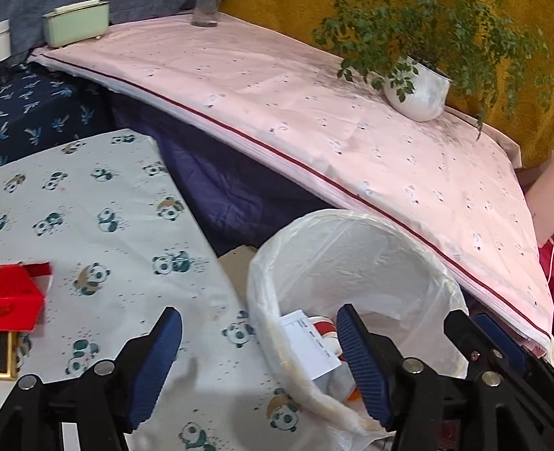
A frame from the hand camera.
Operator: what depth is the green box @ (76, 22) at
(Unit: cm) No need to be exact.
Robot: The distance from the camera to the green box @ (76, 22) is 49 cm.
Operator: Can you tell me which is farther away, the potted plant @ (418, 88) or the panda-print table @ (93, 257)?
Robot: As for the potted plant @ (418, 88) and the panda-print table @ (93, 257), the farther away is the potted plant.
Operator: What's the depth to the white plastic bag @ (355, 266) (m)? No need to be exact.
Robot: From the lens, the white plastic bag @ (355, 266) is about 0.40 m away.
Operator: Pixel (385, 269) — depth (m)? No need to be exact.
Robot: Measured from the camera, pixel (385, 269) is 0.38 m away.
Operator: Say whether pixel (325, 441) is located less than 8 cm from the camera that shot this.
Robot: No
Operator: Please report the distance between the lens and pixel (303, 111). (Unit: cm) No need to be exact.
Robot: The range from the camera to pixel (303, 111) is 46 cm.
